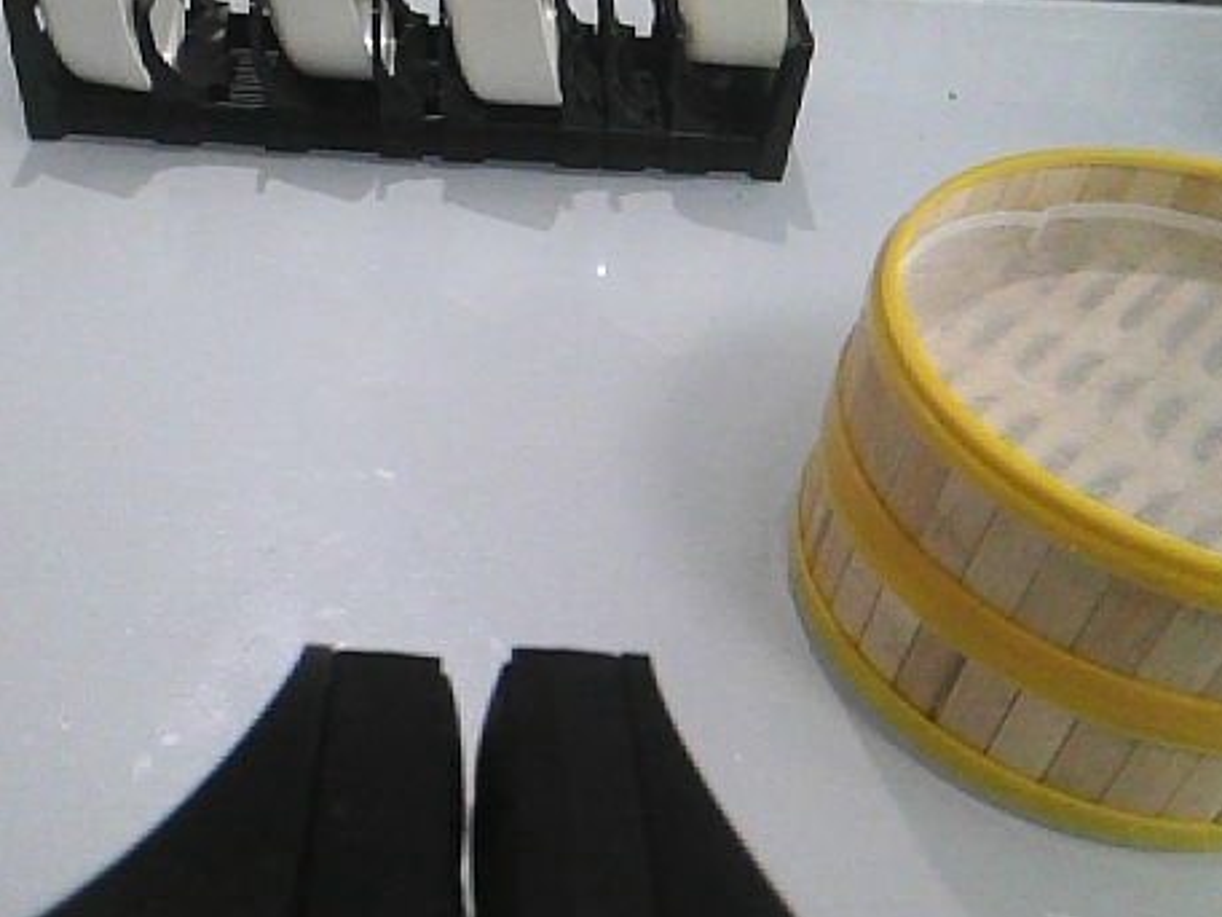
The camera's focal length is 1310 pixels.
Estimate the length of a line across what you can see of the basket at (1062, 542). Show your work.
Physical size ≈ 24.1 cm
Opposite edges: (1059, 154), (1059, 824)
Size in the image = 824 - 154 = 670 px
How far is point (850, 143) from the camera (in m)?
0.732
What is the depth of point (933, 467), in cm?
39.8
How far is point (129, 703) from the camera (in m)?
0.452
